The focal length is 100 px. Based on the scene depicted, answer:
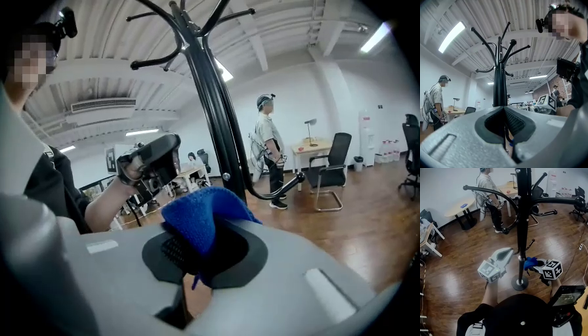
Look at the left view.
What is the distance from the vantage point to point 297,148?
4.723 feet

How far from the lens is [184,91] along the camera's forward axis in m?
2.465

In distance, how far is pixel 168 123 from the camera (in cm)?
409.4

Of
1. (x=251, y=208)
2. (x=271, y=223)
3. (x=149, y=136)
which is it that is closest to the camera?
(x=271, y=223)

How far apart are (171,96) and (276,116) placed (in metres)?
2.948

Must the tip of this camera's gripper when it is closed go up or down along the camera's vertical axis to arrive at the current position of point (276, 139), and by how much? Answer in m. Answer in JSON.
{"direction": "up", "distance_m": 0.376}

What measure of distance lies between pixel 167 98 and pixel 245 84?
225.5 centimetres

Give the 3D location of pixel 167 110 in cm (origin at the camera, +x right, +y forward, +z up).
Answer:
(-152.8, 322.8, 207.6)

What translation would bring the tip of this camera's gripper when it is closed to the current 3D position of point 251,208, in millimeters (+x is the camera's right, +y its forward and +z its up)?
(762, 1473, -687)

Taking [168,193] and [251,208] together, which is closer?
[251,208]

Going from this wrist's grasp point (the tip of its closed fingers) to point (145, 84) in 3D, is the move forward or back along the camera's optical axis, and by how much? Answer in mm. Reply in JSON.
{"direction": "forward", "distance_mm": 1545}

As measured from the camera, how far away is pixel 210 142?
3345mm

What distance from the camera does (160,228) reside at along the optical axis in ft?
0.223

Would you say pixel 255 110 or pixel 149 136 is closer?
pixel 255 110

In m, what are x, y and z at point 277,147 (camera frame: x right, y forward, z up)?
(0.875, 1.092, 0.237)

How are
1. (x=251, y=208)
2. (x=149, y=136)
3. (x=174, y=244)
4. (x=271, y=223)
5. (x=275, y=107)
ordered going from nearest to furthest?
(x=174, y=244) → (x=271, y=223) → (x=251, y=208) → (x=275, y=107) → (x=149, y=136)

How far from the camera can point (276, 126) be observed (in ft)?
6.895

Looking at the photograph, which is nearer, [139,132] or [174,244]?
[174,244]

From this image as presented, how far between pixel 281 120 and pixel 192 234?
113.33 inches

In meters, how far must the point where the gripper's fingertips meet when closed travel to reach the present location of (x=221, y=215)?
0.025

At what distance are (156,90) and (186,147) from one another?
7.720 ft

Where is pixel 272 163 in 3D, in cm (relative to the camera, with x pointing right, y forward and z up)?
(89.7, 124.7, 4.2)

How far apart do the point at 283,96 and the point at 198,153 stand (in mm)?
3119

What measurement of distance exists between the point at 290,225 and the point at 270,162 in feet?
3.000

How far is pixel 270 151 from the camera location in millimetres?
1111

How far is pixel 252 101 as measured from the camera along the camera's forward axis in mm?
2186

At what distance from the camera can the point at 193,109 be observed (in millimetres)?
3201
